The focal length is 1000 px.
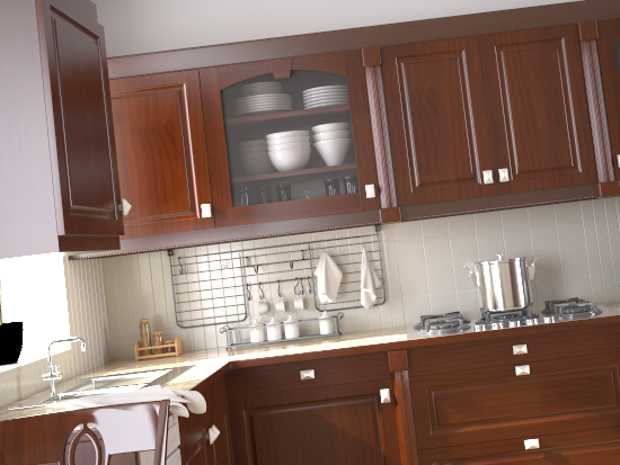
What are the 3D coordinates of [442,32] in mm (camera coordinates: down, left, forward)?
(-789, -520, 3855)

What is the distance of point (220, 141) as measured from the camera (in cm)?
391

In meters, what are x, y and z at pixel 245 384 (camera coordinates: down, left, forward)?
(0.56, 0.24, 3.78)

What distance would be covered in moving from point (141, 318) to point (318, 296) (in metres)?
0.77

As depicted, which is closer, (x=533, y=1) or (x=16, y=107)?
(x=16, y=107)

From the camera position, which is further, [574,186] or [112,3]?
[112,3]

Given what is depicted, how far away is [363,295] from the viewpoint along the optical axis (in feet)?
13.9

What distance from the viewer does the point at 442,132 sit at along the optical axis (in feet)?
12.6

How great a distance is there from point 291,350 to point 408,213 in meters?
0.69

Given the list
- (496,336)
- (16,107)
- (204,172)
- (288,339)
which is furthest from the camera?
(288,339)

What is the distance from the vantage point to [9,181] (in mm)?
2595

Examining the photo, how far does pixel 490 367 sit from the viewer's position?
12.1 feet

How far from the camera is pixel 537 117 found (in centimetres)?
380

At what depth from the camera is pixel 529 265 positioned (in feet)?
14.0

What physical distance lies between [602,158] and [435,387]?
1.08 meters

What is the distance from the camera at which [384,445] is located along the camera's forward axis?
373 centimetres

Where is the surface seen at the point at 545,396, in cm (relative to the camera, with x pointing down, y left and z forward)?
(61, -87, 368)

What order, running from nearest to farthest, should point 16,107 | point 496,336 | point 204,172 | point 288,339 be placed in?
point 16,107 < point 496,336 < point 204,172 < point 288,339

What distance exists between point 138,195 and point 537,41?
167cm

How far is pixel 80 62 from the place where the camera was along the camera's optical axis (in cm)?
286

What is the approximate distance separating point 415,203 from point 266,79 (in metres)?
0.76

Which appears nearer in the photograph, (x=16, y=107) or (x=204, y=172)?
(x=16, y=107)

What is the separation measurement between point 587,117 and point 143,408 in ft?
8.00
